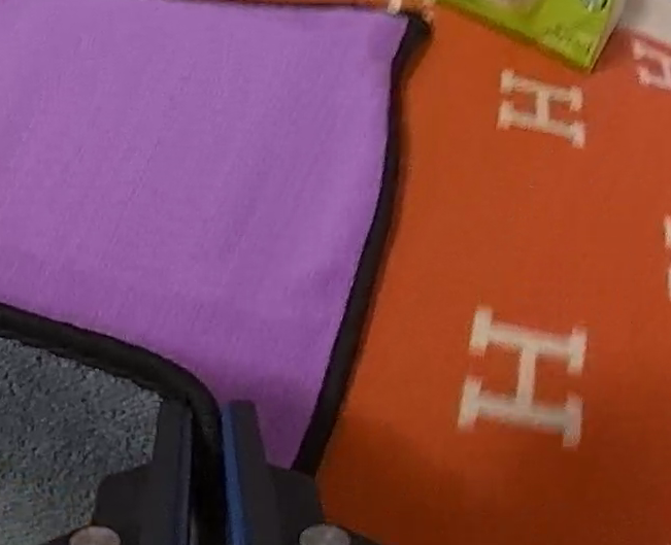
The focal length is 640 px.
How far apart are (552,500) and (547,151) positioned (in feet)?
0.528

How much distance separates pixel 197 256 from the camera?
224 millimetres

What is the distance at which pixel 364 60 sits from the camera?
286 mm

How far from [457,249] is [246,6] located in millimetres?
175

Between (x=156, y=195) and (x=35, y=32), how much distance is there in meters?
0.145

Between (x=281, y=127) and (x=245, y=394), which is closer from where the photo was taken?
(x=245, y=394)

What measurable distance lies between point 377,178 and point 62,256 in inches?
4.95

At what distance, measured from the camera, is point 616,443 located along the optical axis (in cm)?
20.5

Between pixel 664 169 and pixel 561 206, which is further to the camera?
pixel 664 169

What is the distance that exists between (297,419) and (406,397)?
3.9 cm

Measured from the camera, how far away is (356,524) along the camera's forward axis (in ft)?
0.597

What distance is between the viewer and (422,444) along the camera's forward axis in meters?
0.199

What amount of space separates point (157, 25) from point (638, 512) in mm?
309

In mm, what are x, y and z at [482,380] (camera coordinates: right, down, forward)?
(52, 37, 215)

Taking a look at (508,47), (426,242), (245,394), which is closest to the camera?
(245,394)

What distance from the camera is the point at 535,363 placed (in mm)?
220

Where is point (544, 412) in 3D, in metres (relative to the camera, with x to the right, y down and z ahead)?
(0.075, 0.048, 0.209)

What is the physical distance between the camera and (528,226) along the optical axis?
257 mm

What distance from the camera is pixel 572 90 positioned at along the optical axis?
31.5 centimetres

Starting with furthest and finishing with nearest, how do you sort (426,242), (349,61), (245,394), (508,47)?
1. (508,47)
2. (349,61)
3. (426,242)
4. (245,394)

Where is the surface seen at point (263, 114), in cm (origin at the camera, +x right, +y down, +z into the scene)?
(-3.0, -6.8, 26.6)

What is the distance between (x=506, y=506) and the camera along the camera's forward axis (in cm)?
19.0

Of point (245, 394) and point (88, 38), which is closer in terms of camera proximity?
point (245, 394)
